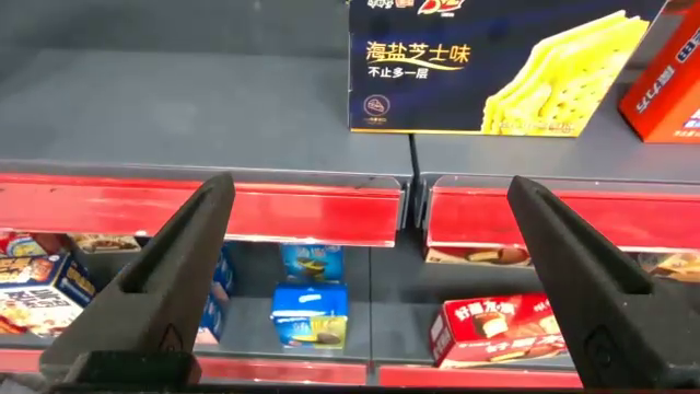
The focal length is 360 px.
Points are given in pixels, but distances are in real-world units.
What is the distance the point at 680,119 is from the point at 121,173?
1.183 ft

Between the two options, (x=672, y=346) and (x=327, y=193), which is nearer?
(x=672, y=346)

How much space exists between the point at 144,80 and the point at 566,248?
1.023 ft

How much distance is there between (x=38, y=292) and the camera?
44.6 cm

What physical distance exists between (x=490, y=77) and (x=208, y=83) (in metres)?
0.209

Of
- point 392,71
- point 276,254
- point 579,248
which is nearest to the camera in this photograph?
point 579,248

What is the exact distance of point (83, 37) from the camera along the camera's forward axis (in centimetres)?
32.8

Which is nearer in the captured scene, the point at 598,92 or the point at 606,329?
the point at 606,329

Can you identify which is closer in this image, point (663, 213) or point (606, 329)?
point (606, 329)

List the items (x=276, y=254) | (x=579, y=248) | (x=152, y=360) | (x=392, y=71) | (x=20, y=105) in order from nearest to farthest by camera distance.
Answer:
(x=152, y=360)
(x=579, y=248)
(x=392, y=71)
(x=20, y=105)
(x=276, y=254)

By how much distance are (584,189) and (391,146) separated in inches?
4.82

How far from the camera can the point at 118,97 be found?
10.79 inches

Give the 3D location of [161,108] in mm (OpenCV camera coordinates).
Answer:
(-137, -64, 266)

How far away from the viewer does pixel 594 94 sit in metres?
0.220

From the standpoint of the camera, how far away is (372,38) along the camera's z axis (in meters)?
0.202

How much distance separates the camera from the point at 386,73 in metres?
0.217

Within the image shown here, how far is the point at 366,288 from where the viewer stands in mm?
598

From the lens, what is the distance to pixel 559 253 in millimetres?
95

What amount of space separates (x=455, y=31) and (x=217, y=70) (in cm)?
19.4

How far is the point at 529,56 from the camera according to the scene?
205 mm

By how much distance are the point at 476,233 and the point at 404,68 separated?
113 millimetres

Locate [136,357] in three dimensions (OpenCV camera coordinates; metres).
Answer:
(-0.036, 0.028, 0.062)

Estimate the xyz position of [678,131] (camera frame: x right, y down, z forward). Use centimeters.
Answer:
(22.0, -4.2, 23.7)
